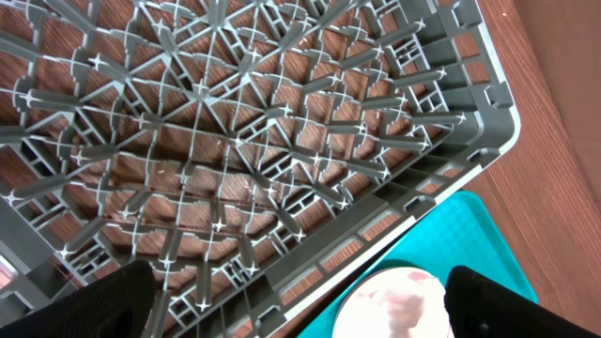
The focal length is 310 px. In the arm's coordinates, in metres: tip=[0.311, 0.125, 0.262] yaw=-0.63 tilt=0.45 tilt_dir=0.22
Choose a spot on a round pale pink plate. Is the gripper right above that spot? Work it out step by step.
Round pale pink plate: pixel (392, 306)
Going straight down, the gripper lands at: (229, 172)
Gap right in the image ≈ 0.216 m
Gap up in the image ≈ -0.191 m
Image right, in the arm's axes = (cos(yaw), sin(yaw)) = (cos(-0.63), sin(-0.63)) = (0.808, -0.589)
Image up, in the arm's axes = (-sin(yaw), cos(yaw)) = (0.589, 0.808)
Move = gap right · image right + gap up · image up = 0.216 · (0.808, -0.589) + (-0.191) · (0.589, 0.808) = (0.062, -0.282) m
Goal = tip + move = (0.311, 0.125) + (0.062, -0.282) = (0.373, -0.157) m
Length of the move = √(0.062² + (-0.282)²) = 0.289 m
Lined up (within 0.02 m)? 0.289 ≥ 0.02, so no
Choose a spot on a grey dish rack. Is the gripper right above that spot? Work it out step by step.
Grey dish rack: pixel (441, 98)
Going straight down, the gripper lands at: (229, 172)
Gap right in the image ≈ 0.269 m
Gap up in the image ≈ 0.092 m
Image right, in the arm's axes = (cos(yaw), sin(yaw)) = (cos(-0.63), sin(-0.63)) = (0.808, -0.589)
Image up, in the arm's axes = (-sin(yaw), cos(yaw)) = (0.589, 0.808)
Move = gap right · image right + gap up · image up = 0.269 · (0.808, -0.589) + 0.092 · (0.589, 0.808) = (0.272, -0.084) m
Goal = tip + move = (0.311, 0.125) + (0.272, -0.084) = (0.583, 0.041) m
Length of the move = √(0.272² + (-0.084)²) = 0.285 m
Lined up (within 0.02 m)? 0.285 ≥ 0.02, so no
